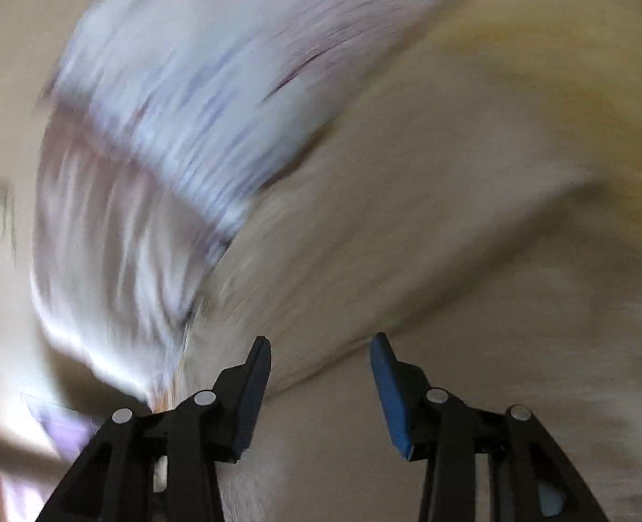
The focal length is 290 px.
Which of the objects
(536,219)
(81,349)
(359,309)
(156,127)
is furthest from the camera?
(81,349)

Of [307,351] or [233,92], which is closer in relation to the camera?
[307,351]

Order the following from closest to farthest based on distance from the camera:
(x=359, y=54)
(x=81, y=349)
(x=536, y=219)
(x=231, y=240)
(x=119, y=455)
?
(x=119, y=455) → (x=536, y=219) → (x=359, y=54) → (x=231, y=240) → (x=81, y=349)

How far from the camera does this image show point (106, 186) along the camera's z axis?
27.7 cm

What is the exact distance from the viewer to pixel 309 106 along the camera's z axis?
21.7 centimetres

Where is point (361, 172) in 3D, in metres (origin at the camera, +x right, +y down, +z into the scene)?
(0.024, -0.054, 0.171)

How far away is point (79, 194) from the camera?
0.872ft

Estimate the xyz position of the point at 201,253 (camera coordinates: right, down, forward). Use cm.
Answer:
(-14.4, -1.0, 33.0)

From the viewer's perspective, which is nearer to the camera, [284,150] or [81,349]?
[284,150]

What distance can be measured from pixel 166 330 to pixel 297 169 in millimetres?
335

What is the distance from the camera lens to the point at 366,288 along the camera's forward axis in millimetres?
143

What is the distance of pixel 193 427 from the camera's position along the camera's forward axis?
6.2 cm

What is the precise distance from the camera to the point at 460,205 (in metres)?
0.115

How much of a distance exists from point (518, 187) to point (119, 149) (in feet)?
1.257

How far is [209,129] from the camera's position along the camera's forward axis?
225mm

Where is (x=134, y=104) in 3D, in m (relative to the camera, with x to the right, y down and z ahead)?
(-0.193, -0.165, 0.221)

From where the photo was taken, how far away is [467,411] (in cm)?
6.7

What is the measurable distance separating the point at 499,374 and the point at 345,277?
9.4cm

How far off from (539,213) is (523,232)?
0.010 meters

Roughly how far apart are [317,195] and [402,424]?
16.1 cm

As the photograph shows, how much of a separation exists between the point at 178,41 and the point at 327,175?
18.4 centimetres

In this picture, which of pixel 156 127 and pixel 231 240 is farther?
pixel 231 240

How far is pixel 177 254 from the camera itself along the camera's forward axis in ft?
1.043
